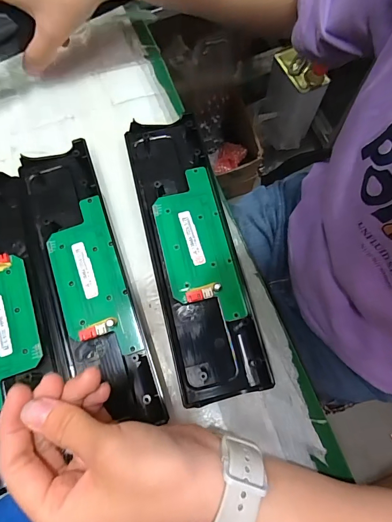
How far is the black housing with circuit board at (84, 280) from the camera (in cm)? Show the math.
Edge pixels: (41, 158), (122, 420)
Physical size ≈ 22.5 cm
Size in the image = √((122 - 41)² + (420 - 158)²) = 274 px
Focal length ≈ 350 px
Distance from the camera = focal length × physical size / size in the image = 350 × 22.5 / 274 = 28.7 cm
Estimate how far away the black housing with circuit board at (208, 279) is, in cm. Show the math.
Edge pixels: (159, 124), (228, 398)
Physical size ≈ 23.7 cm
Size in the image = √((228 - 159)² + (398 - 124)²) = 283 px
Distance from the camera = focal length × physical size / size in the image = 350 × 23.7 / 283 = 29.3 cm
